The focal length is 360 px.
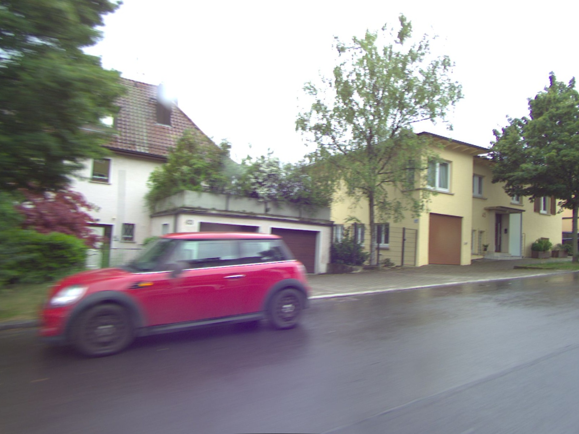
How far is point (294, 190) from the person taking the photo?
1477 centimetres

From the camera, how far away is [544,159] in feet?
49.4

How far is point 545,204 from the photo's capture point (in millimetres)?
23684

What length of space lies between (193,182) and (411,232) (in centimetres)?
1000

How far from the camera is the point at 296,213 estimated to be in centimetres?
1520

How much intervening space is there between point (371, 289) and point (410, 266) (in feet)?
23.1

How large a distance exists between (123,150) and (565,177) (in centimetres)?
1997

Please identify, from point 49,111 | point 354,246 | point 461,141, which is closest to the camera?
point 49,111

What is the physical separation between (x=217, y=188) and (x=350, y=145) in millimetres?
5764

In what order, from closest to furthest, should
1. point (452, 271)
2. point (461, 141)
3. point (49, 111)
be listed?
point (49, 111)
point (452, 271)
point (461, 141)

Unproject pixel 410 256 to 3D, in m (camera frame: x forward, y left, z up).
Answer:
(16.55, -5.55, -1.77)

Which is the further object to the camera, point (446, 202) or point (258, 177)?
point (446, 202)

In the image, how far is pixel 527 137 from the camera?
16270 mm

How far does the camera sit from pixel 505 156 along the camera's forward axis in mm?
16871

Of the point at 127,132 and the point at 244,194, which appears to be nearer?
the point at 244,194

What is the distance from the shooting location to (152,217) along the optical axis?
1707 centimetres

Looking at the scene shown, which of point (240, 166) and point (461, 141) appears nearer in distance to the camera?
point (240, 166)

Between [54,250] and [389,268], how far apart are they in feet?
37.7

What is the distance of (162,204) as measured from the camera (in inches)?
621

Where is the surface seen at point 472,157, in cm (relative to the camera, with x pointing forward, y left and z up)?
(1994, -1006, 316)

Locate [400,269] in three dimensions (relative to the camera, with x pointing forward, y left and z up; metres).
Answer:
(13.74, -4.22, -1.95)

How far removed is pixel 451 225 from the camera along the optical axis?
17558 mm

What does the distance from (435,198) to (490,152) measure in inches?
155
